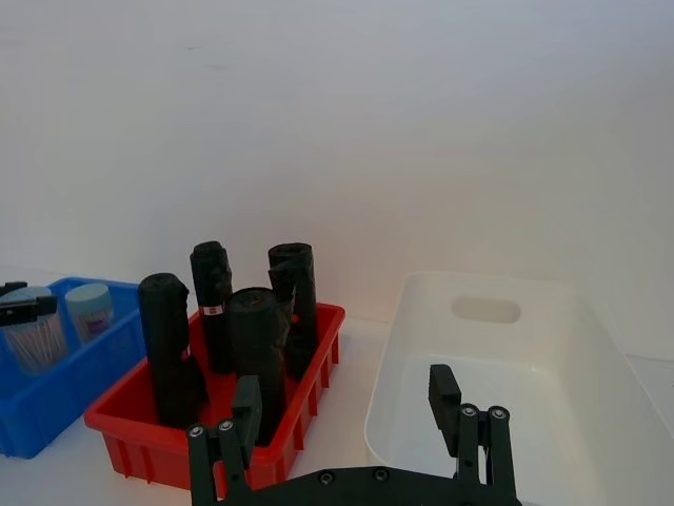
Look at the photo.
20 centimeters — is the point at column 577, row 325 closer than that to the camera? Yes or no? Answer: no
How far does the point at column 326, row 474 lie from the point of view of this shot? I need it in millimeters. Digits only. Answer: 114
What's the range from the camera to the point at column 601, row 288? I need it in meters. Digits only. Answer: 0.512
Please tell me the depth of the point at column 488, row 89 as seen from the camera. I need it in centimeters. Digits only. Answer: 45.9
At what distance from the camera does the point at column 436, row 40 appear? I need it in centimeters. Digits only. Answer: 45.4
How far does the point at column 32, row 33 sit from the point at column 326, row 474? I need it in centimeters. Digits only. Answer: 75.5
